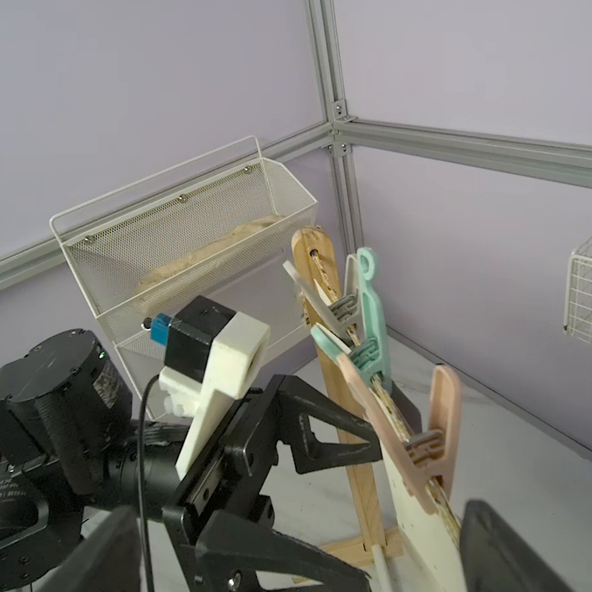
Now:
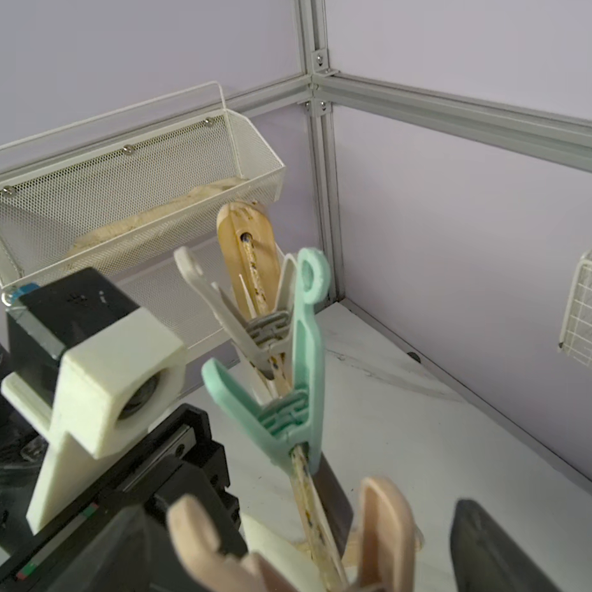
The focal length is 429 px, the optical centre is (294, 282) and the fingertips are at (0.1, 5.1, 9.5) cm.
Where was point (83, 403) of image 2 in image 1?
[228, 365]
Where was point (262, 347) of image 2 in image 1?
[341, 321]
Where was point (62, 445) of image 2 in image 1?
[210, 399]
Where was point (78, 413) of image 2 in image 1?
[224, 373]
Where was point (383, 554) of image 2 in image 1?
[443, 413]
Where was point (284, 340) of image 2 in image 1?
[354, 314]
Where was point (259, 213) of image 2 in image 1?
[323, 234]
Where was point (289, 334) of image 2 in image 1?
[357, 307]
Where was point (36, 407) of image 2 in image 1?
[186, 383]
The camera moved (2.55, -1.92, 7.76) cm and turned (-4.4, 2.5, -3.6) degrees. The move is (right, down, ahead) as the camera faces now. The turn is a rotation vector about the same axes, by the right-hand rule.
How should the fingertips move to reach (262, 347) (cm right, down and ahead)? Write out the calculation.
Same point in image 1: (341, 321)
Lens distortion: small
With the camera's turn undone = (341, 321) rotated by (4.4, -2.5, 3.6) degrees = (320, 290)
Disparity in x = 320 − 262 = 58 px
Pixels from centre = 320 − 294 = 26 px
Depth = (focal length × move right − pixels from centre × move ahead) ÷ disparity = (429 × 2.55 − 26 × 7.76) ÷ 58 = (1093.95 − 201.76) ÷ 58 = 892.19 ÷ 58 = 15.4 cm
Right of the camera = (x − centre x) × depth ÷ focal length = (262 − 294) × 15.4 ÷ 429 = -1.1 cm
Down from the camera = (y − centre y) × depth ÷ focal length = (347 − 282) × 15.4 ÷ 429 = 2.3 cm
From the fingertips = (right, down, depth) − fingertips = (-1.1, 2.3, 15.4) − (0.1, 5.1, 9.5) = (-1.2, -2.8, 5.9) cm
Is that point where the fingertips would close? no
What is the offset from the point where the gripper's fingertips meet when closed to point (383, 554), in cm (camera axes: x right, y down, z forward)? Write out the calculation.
Same point in image 1: (443, 413)
Lens distortion: small
With the camera's turn undone = (443, 413) rotated by (4.4, -2.5, 3.6) degrees = (412, 384)
Disparity in y = 384 − 554 = -170 px
Pixels from centre = 384 − 282 = 102 px
Depth = (focal length × move down − pixels from centre × move ahead) ÷ disparity = (429 × (-1.92) − 102 × 7.76) ÷ (-170) = (-823.68 − 791.52) ÷ (-170) = -1615.2 ÷ (-170) = 9.5 cm
Right of the camera ≈ 2.0 cm
Down from the camera ≈ 5.6 cm
From the fingertips = (right, down, depth) − fingertips = (2.0, 5.6, 9.5) − (0.1, 5.1, 9.5) = (1.9, 0.5, 0.0) cm
Is that point where the fingertips would close? yes
